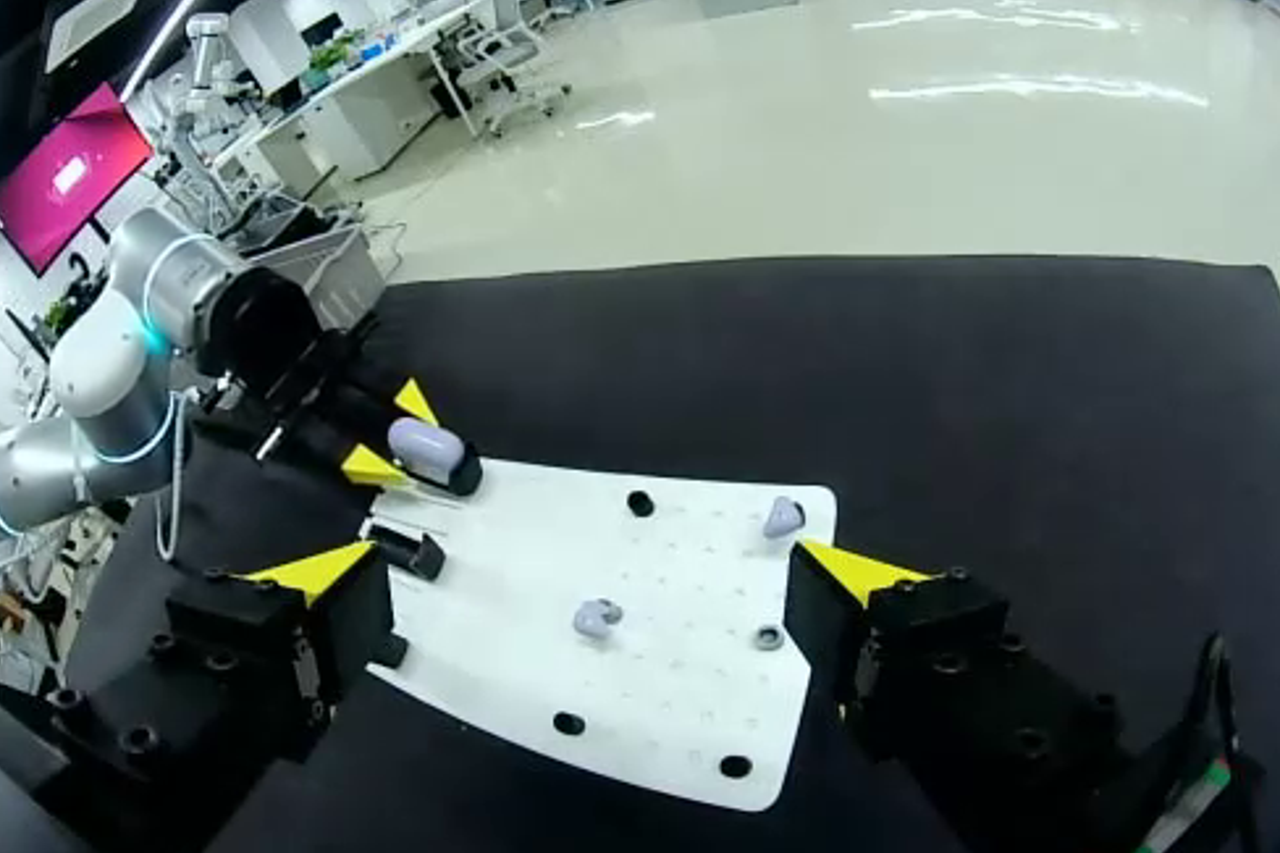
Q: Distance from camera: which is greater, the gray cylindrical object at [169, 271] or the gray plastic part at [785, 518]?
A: The gray cylindrical object.
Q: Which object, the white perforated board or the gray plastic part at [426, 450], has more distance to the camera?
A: The gray plastic part.
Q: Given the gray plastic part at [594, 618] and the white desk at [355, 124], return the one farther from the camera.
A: The white desk.
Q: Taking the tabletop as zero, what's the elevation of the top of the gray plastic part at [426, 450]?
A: About 2.4 inches.
